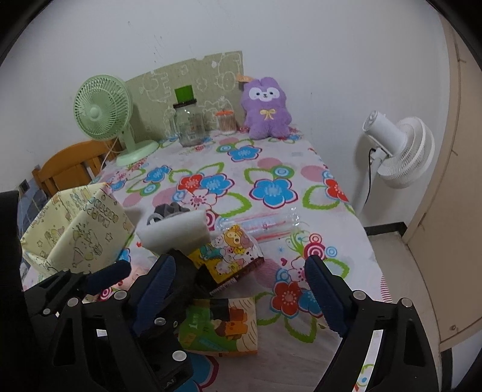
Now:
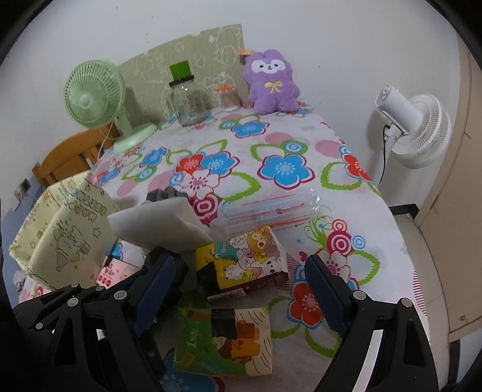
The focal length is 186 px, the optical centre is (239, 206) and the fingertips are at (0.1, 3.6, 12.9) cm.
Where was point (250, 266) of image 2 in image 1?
[233, 259]
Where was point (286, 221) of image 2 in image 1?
[270, 235]
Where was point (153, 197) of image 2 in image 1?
[161, 211]
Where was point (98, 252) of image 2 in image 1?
[109, 254]
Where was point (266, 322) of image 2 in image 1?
[252, 308]
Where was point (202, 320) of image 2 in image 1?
[203, 307]
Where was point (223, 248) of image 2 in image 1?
[208, 251]
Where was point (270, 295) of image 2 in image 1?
[255, 289]
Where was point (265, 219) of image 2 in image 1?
[253, 233]
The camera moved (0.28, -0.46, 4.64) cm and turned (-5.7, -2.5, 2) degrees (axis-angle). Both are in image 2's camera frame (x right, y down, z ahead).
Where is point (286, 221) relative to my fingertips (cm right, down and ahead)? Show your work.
Match in image 1: (270, 235)
Lens distortion: small
Corrected for the turn = (270, 235) rotated by (5.7, 2.5, -2) degrees = (279, 215)
Disparity in x = 279 − 286 = -7 px, too small to triangulate
Estimated depth ≈ 18.6 cm
Right of the camera = (x − centre x) × depth / focal length = (286 − 239) × 18.6 / 186 = 4.7 cm
Down from the camera = (y − centre y) × depth / focal length = (221 − 206) × 18.6 / 186 = 1.5 cm
From the fingertips = (right, down, depth) − fingertips = (4.7, 1.5, 18.6) − (0.1, 3.6, 12.9) = (4.6, -2.1, 5.7) cm
Is that point where the fingertips would close? no
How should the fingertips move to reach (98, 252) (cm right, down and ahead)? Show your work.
Match in image 1: (109, 254)
Lens distortion: too large to triangulate
Estimated depth ≈ 18.1 cm
Right of the camera ≈ -17.9 cm
Down from the camera ≈ 5.8 cm
From the fingertips = (right, down, depth) − fingertips = (-17.9, 5.8, 18.1) − (0.1, 3.6, 12.9) = (-18.0, 2.2, 5.2) cm
Is that point where the fingertips would close? no
